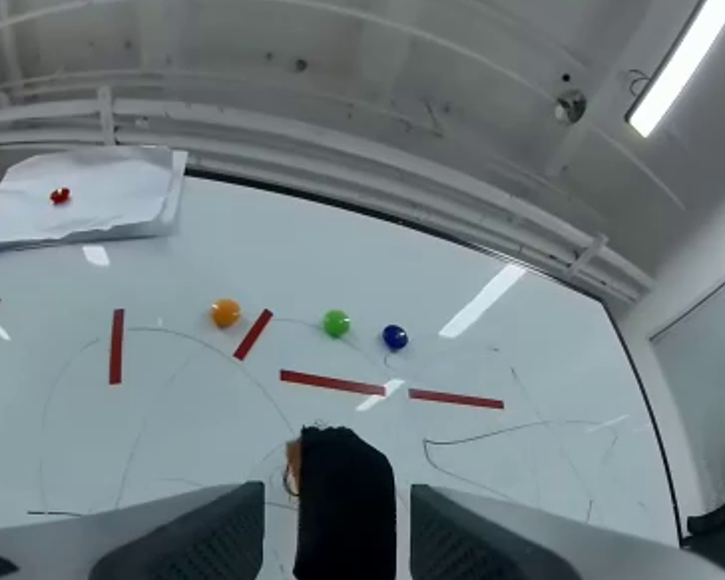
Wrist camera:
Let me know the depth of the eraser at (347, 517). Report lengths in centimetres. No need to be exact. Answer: about 16 centimetres
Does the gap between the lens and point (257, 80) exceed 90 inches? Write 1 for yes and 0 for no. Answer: 0
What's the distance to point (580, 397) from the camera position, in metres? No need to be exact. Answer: about 0.39 metres
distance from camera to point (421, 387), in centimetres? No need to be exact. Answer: about 30 centimetres
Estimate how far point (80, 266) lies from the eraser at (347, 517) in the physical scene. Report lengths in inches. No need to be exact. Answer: about 14 inches
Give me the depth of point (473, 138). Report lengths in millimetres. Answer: about 2134 millimetres
